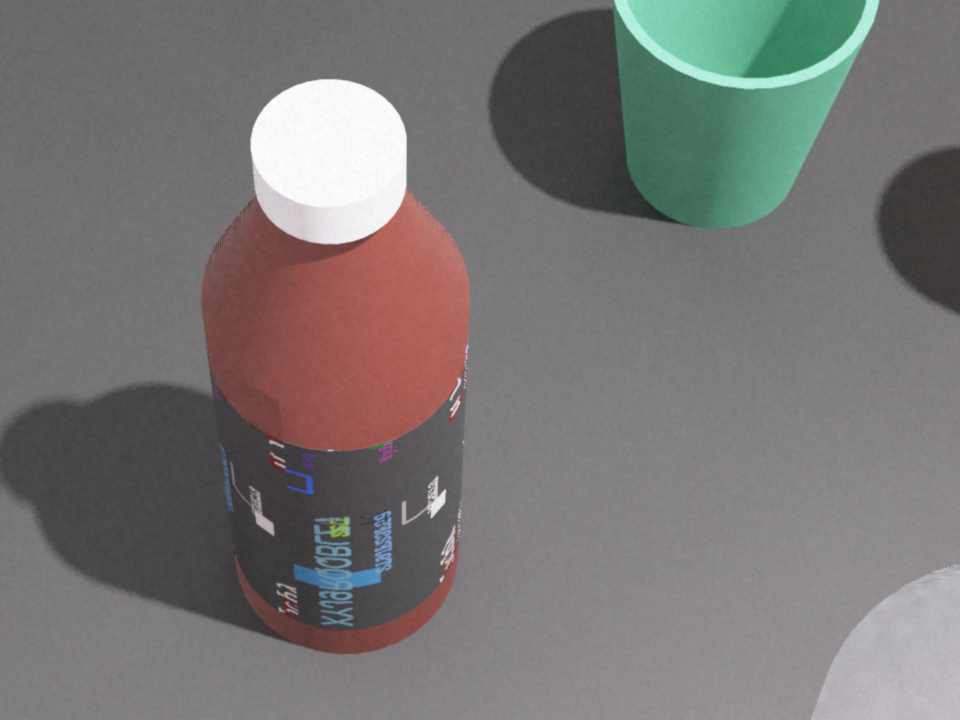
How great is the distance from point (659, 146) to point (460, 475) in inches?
4.81

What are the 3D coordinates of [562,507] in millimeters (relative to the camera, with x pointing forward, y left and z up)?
(652, -21, -38)

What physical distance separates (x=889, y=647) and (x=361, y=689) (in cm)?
23.7

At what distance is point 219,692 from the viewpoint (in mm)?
623

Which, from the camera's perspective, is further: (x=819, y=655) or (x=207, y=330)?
(x=819, y=655)

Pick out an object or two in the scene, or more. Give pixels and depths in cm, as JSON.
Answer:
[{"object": "bottle", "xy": [338, 377], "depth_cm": 51.5}]

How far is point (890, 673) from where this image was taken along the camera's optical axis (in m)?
0.406

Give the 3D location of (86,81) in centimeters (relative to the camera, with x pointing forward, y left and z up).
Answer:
(71.6, 11.2, 8.0)

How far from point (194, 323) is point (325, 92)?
0.195 metres

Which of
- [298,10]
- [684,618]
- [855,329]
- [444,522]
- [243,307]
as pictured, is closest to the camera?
[243,307]

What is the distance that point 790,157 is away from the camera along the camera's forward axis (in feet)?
2.190

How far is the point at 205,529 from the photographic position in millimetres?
646

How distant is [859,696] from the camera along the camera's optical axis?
41.3 cm

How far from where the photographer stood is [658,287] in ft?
2.251

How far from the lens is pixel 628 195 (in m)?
0.701

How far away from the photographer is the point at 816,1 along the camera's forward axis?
0.671 meters

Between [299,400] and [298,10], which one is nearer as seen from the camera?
[299,400]

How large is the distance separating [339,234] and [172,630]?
0.179m
